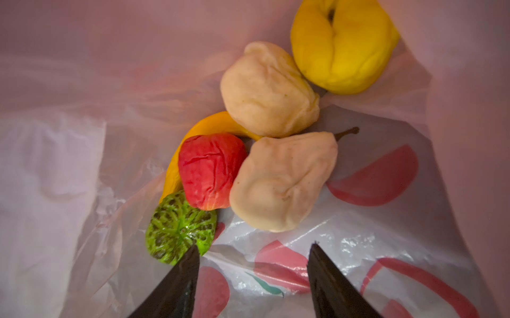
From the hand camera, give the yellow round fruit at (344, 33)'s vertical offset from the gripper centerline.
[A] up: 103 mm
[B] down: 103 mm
[A]
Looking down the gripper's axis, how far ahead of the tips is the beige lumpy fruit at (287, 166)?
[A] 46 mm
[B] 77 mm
[A]
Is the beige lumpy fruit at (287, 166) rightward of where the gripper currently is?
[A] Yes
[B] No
[A]
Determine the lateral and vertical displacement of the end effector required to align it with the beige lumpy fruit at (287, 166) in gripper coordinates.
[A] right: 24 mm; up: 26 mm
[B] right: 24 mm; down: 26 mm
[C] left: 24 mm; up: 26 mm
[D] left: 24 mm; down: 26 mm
[A]
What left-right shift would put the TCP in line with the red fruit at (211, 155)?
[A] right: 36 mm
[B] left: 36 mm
[B]
